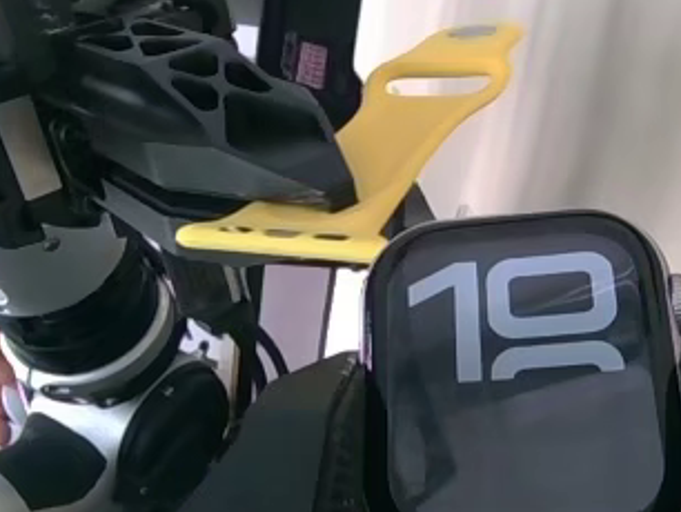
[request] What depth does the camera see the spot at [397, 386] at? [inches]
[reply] roughly 3.6 inches
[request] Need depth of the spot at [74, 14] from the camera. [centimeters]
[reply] roughly 16.5 centimeters
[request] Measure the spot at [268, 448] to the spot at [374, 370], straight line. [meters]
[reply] roughly 0.017 meters
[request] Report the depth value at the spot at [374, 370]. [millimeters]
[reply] roughly 93 millimeters
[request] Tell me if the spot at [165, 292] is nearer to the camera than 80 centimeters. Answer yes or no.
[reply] yes
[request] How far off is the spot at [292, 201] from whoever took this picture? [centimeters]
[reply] roughly 12.5 centimeters
